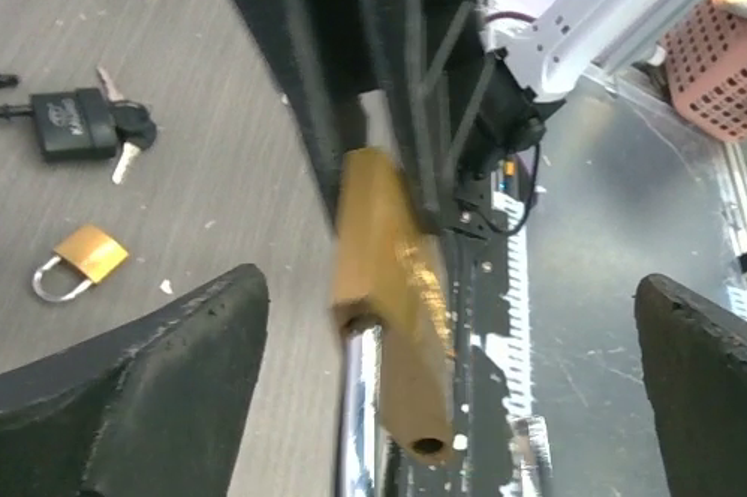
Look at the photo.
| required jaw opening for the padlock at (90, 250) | 3 centimetres |
